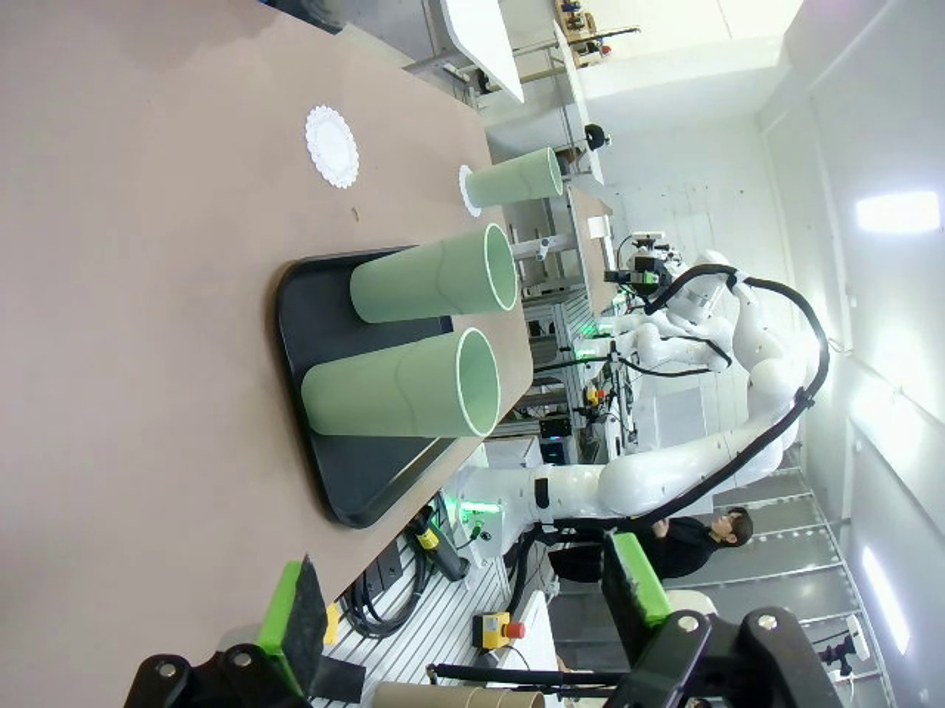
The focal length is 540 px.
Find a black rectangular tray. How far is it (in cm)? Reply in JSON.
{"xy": [362, 472], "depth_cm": 53.0}
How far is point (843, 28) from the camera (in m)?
2.42
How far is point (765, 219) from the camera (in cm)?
405.9
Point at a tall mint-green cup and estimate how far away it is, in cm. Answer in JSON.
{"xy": [431, 387], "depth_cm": 39.3}
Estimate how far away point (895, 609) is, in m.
2.52
